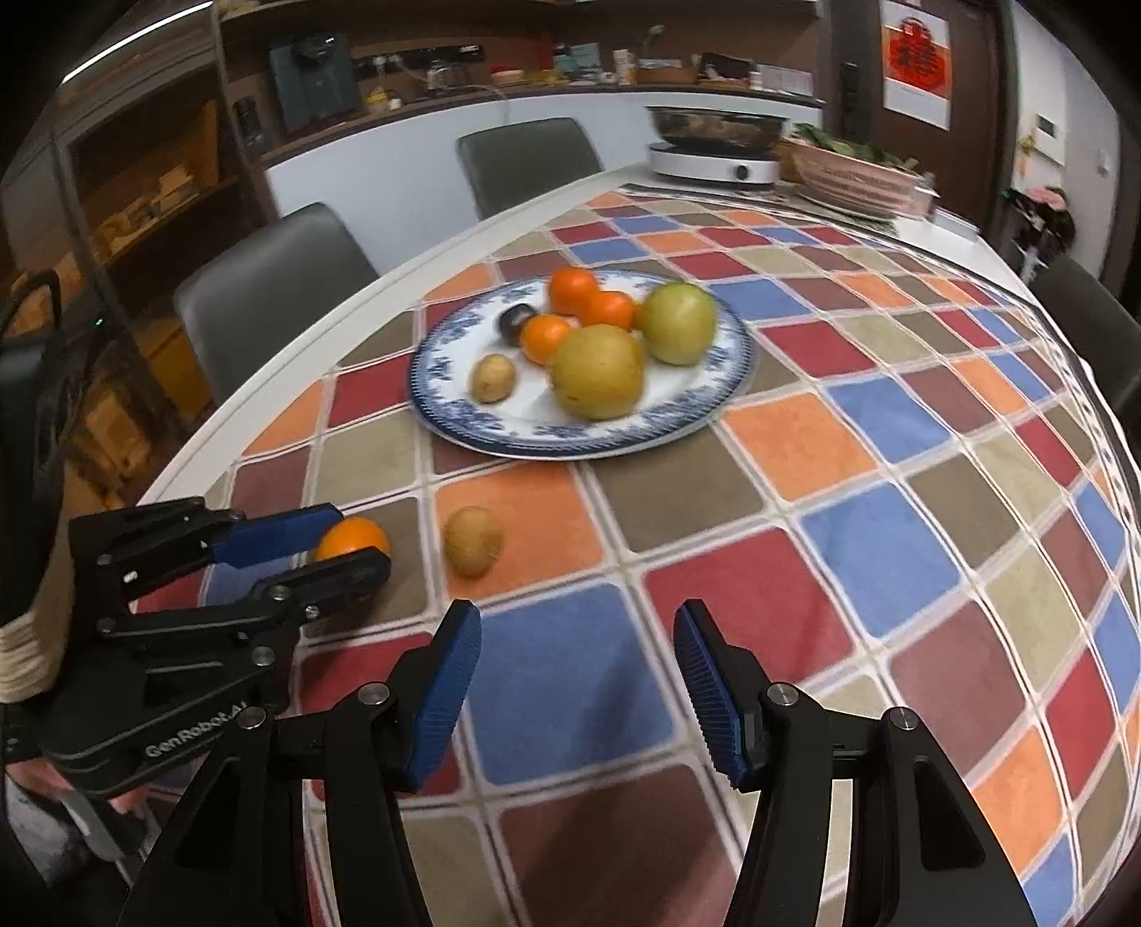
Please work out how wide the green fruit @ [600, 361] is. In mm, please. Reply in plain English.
Something like 45 mm.
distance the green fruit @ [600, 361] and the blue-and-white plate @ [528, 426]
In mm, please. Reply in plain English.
Looks like 50 mm.
